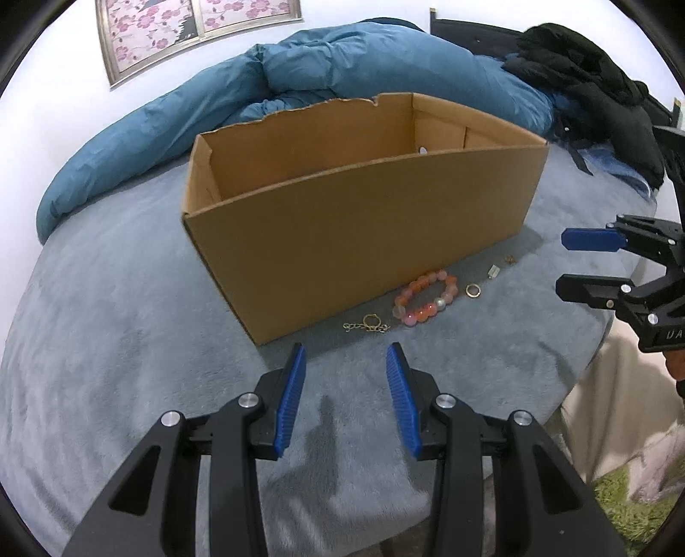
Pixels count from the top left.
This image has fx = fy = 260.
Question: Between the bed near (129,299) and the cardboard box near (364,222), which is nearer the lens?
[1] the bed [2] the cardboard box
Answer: 2

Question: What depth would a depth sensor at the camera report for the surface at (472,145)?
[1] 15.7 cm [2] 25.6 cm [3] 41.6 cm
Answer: 2

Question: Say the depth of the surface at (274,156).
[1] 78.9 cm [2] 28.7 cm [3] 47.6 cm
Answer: 2

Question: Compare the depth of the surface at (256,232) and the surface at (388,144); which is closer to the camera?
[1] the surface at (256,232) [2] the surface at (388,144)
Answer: 1

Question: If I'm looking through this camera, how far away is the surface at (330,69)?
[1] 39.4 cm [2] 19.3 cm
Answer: 1

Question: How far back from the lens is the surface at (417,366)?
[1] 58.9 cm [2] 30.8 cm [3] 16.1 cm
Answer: 3

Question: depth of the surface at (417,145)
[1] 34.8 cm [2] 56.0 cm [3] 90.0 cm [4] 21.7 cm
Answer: 1

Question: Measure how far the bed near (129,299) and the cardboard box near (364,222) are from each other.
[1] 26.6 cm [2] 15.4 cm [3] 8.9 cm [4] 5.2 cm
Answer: 1

